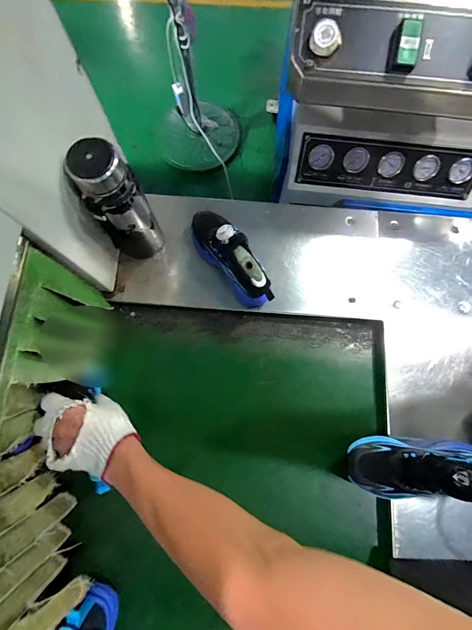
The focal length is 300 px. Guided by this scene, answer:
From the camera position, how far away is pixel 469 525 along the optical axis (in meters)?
0.515

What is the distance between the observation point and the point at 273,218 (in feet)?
2.038

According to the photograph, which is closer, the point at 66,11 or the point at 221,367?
the point at 221,367

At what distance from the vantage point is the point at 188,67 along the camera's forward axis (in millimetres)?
1109

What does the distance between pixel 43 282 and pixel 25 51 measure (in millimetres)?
312

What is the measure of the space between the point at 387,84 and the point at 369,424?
1.847 feet

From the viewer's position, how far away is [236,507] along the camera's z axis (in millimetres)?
335

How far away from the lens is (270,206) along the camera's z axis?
0.633 meters

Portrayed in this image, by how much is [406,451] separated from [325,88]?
563 millimetres

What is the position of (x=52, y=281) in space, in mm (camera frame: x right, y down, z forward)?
(-252, -46, 411)

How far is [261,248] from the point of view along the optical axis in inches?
23.99

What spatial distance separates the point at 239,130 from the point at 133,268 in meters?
1.204

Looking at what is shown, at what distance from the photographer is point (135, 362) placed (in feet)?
1.875

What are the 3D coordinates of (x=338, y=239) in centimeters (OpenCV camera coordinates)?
(21.6, -15.8, 63.2)

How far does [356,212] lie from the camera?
634 mm

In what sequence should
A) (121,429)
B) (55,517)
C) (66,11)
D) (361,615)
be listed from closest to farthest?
(361,615) < (121,429) < (55,517) < (66,11)

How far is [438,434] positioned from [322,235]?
0.509m

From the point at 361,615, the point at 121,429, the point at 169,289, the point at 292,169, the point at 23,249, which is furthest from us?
the point at 292,169

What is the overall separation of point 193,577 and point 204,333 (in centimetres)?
38.2

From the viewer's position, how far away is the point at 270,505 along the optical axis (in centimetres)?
55.3

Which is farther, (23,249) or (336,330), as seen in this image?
(336,330)

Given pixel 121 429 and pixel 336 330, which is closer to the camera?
pixel 121 429

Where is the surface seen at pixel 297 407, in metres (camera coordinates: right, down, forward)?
(0.121, 0.182, 0.596)
